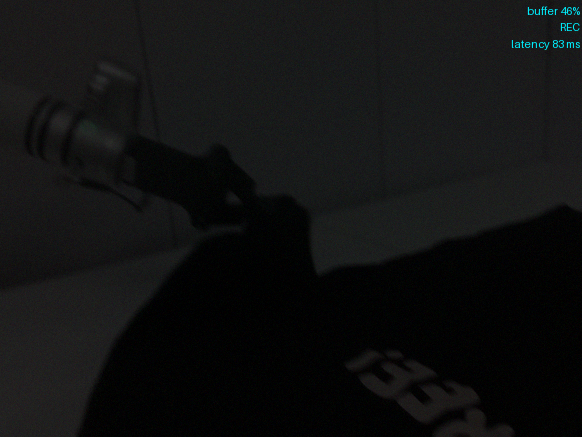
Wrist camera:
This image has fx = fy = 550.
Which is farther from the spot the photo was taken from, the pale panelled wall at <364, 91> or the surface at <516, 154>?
surface at <516, 154>
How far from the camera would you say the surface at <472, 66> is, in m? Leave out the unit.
1.03
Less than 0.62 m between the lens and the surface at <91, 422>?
yes
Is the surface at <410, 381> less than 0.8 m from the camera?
yes
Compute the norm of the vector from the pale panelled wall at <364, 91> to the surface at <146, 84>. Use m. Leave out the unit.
0.36
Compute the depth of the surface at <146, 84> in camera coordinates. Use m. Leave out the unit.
0.80
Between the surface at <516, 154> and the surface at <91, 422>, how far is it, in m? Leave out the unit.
0.98
